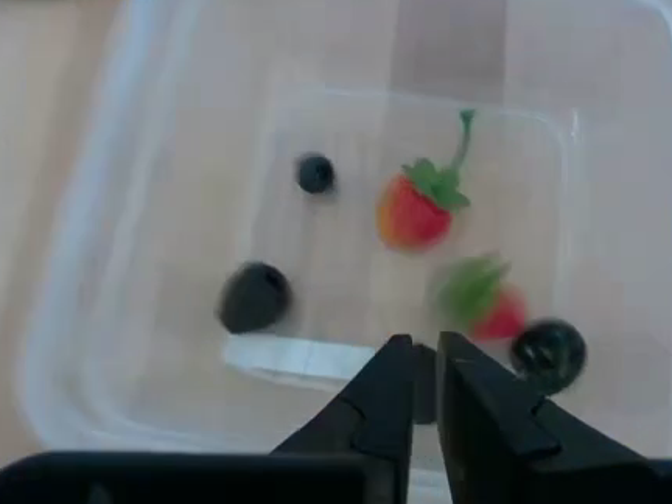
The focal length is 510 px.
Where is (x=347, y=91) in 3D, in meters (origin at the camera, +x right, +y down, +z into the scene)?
(0.006, -0.074, 0.236)

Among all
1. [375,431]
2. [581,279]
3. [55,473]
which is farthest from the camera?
[581,279]

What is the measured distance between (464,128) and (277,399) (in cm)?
14.0

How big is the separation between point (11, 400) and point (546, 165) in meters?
0.24

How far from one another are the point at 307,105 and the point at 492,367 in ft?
0.60

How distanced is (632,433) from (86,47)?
302 mm

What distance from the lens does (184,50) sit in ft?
0.83

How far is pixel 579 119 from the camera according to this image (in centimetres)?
21.6

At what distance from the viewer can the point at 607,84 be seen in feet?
0.72

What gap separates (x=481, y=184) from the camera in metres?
0.21

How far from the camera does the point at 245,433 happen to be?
0.20 meters

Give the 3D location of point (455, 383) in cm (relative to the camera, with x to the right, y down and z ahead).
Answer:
(2.0, 2.2, 8.2)

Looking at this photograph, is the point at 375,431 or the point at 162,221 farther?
the point at 162,221

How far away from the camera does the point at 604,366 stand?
18.4cm

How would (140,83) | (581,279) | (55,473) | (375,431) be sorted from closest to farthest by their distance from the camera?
1. (55,473)
2. (375,431)
3. (581,279)
4. (140,83)

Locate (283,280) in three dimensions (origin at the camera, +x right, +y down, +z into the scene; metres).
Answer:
(-0.019, 0.011, 0.194)

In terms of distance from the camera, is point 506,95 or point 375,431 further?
point 506,95

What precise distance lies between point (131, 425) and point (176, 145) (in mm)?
124

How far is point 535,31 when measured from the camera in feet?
0.76

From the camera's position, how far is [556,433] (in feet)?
0.19

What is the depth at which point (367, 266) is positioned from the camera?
210 mm

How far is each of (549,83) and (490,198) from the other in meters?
0.06

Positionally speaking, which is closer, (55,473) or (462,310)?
(55,473)
